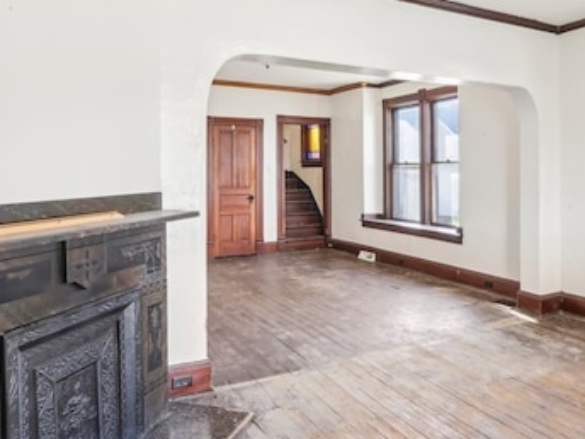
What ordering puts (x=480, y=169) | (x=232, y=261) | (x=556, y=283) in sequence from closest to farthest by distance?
1. (x=556, y=283)
2. (x=480, y=169)
3. (x=232, y=261)

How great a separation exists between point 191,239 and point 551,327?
307cm

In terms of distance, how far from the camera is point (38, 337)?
2242 mm

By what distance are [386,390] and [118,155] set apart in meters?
2.07

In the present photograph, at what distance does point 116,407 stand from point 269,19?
2367 mm

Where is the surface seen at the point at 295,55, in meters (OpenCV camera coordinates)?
(0.03, -1.09, 3.48)

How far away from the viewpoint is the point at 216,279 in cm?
682

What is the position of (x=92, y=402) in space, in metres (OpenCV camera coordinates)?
(-0.86, 0.81, 2.60)

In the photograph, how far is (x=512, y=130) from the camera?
202 inches

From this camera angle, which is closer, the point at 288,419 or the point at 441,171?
the point at 288,419

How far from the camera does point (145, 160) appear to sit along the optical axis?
9.98 feet

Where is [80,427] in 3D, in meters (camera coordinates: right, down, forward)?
(-0.89, 0.89, 2.54)

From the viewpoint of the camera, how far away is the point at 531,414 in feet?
9.30

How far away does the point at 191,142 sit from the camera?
10.7 feet

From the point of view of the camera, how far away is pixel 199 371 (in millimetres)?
3413

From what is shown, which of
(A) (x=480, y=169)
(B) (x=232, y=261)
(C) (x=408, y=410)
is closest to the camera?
(C) (x=408, y=410)

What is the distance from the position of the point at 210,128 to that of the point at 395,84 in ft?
9.55

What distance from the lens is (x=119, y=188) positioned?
2.87 m

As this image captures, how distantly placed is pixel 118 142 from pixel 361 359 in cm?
220

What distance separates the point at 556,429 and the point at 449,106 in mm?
4581

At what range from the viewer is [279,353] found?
4.09 m

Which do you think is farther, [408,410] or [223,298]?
[223,298]
